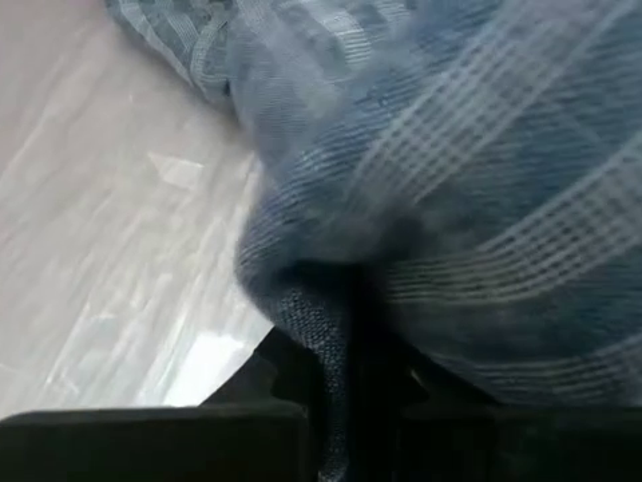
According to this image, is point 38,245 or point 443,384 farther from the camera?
point 38,245

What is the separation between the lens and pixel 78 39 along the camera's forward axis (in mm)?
218

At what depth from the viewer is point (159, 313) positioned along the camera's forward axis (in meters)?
0.163

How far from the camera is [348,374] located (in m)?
0.081

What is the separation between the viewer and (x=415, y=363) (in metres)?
0.072

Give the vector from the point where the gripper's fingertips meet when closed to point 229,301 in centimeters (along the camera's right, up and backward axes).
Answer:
(-3.7, -0.4, -5.7)

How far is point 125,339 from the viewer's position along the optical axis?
158 millimetres

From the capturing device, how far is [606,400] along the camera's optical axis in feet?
0.259

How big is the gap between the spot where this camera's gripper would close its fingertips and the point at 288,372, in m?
0.043

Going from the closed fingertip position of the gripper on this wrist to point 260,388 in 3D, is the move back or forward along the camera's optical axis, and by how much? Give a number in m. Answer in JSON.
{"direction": "back", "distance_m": 0.048}

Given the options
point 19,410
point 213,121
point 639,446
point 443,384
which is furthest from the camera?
point 213,121

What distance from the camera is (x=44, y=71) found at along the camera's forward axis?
209 millimetres

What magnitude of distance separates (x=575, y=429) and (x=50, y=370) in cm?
17.1

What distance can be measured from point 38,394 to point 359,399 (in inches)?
5.31

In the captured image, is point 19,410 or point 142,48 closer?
point 19,410

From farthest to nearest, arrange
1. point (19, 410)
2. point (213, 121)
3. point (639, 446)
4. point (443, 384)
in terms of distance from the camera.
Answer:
point (213, 121), point (19, 410), point (443, 384), point (639, 446)

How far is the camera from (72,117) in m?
0.199

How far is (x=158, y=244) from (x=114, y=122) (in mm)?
70

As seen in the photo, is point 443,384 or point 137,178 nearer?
point 443,384

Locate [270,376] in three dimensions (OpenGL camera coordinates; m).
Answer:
(-0.008, -0.021, -0.066)

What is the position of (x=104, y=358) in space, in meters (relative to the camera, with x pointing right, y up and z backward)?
(-0.081, -0.044, -0.155)

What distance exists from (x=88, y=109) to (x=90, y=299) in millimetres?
97

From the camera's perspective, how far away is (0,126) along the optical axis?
195 mm

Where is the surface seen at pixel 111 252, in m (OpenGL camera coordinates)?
(-0.087, -0.005, -0.173)

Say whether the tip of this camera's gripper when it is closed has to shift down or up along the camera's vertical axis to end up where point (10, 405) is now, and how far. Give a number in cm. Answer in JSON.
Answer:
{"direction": "down", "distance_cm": 3.9}

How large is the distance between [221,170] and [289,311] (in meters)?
0.123
